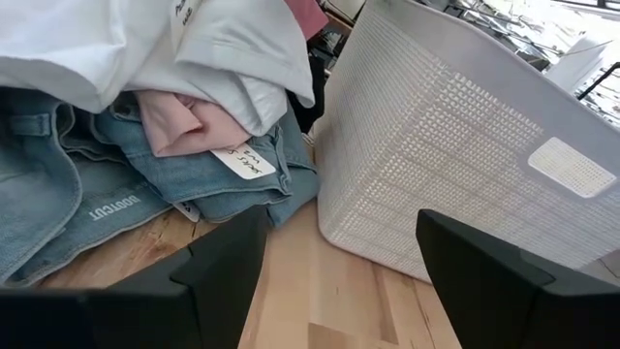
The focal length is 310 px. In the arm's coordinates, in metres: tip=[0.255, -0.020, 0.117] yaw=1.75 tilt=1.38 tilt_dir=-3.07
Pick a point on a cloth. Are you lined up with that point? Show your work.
Cloth: pixel (190, 127)
Spot straight below the gripper: below the image
Offset right in the image ~ -0.074 m
Offset up in the image ~ 0.126 m
Image right, in the arm's axes = (cos(yaw), sin(yaw)) = (cos(1.75), sin(1.75)) = (-0.178, 0.984)
Image up, in the arm's axes = (-sin(yaw), cos(yaw)) = (-0.984, -0.178)
Move = offset right * image right + offset up * image up = -0.074 * (-0.178, 0.984) + 0.126 * (-0.984, -0.178) = (-0.111, -0.095) m
New position = tip + move = (0.255, -0.020) + (-0.111, -0.095) = (0.144, -0.115) m
Length of the move = sqrt((-0.111)**2 + (-0.095)**2) = 0.146 m
Lined up (within 0.02 m)? 0.146 >= 0.02, so no
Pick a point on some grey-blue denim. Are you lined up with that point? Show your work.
Grey-blue denim: pixel (76, 198)
Spot straight below the gripper: below the image
Offset right in the image ~ -0.118 m
Offset up in the image ~ 0.079 m
Image right, in the arm's axes = (cos(yaw), sin(yaw)) = (cos(1.75), sin(1.75)) = (-0.178, 0.984)
Image up, in the arm's axes = (-sin(yaw), cos(yaw)) = (-0.984, -0.178)
Move = offset right * image right + offset up * image up = -0.118 * (-0.178, 0.984) + 0.079 * (-0.984, -0.178) = (-0.057, -0.130) m
New position = tip + move = (0.255, -0.020) + (-0.057, -0.130) = (0.198, -0.150) m
Length of the move = sqrt((-0.057)**2 + (-0.130)**2) = 0.142 m
Lined up (within 0.02 m)? 0.142 >= 0.02, so no
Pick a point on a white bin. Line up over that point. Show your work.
White bin: pixel (455, 136)
Spot straight below the gripper: below the image
Offset right in the image ~ 0.103 m
Offset up in the image ~ 0.135 m
Image right, in the arm's axes = (cos(yaw), sin(yaw)) = (cos(1.75), sin(1.75)) = (-0.178, 0.984)
Image up, in the arm's axes = (-sin(yaw), cos(yaw)) = (-0.984, -0.178)
Move = offset right * image right + offset up * image up = 0.103 * (-0.178, 0.984) + 0.135 * (-0.984, -0.178) = (-0.151, 0.077) m
New position = tip + move = (0.255, -0.020) + (-0.151, 0.077) = (0.104, 0.057) m
Length of the move = sqrt((-0.151)**2 + 0.077**2) = 0.169 m
Already lined up (within 0.02 m)? 0.169 >= 0.02, so no
